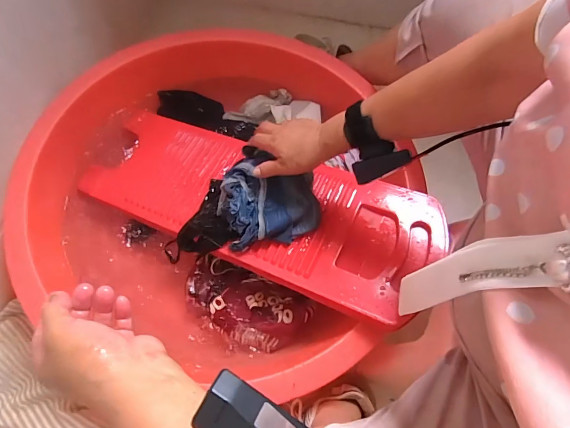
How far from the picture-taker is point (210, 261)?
2.033 feet

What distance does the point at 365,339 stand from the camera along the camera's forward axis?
1.675ft

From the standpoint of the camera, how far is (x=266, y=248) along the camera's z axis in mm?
559

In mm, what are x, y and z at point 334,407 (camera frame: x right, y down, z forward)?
(74, 291, 545)

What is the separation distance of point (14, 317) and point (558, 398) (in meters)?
0.758

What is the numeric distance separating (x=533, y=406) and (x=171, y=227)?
53.2cm

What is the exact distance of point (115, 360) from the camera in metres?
0.229

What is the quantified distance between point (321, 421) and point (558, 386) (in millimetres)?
437

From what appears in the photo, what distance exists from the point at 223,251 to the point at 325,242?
0.162m

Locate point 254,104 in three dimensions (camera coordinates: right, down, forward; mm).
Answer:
(-65, -227, 741)

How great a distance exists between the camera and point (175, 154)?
0.681m

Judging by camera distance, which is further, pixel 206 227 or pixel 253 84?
pixel 253 84

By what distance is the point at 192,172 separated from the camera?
643mm

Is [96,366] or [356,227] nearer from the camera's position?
[96,366]

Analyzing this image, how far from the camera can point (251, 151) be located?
56.8 cm

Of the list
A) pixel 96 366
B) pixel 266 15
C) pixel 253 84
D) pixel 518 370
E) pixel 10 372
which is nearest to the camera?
pixel 518 370

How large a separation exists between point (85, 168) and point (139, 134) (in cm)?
12.5

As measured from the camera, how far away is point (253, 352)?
1.953ft

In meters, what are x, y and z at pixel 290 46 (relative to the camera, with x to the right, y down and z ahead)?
(0.008, -0.332, 0.714)

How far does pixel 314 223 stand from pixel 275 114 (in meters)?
0.307

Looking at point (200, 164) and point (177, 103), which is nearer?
point (200, 164)

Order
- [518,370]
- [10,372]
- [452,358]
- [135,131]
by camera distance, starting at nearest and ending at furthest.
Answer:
[518,370], [452,358], [10,372], [135,131]

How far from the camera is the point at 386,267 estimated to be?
21.08 inches
